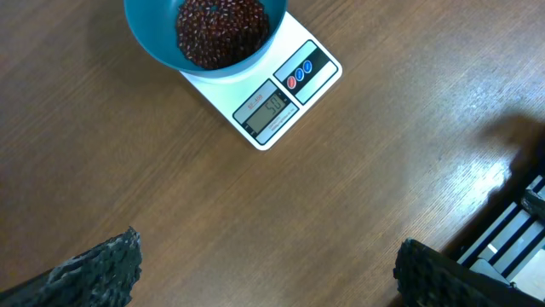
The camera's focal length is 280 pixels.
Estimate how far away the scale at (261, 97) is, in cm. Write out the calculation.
Actual span ≈ 15.3 cm
Opposite edges: (222, 114), (306, 29)
Apparent span = sqrt((306 - 222)^2 + (114 - 29)^2) = 120 px
Depth = focal length * actual span / apparent span = 280 * 15.3 / 120 = 35.7 cm
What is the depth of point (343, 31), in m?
0.377
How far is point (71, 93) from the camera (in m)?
0.379
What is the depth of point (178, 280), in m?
0.354
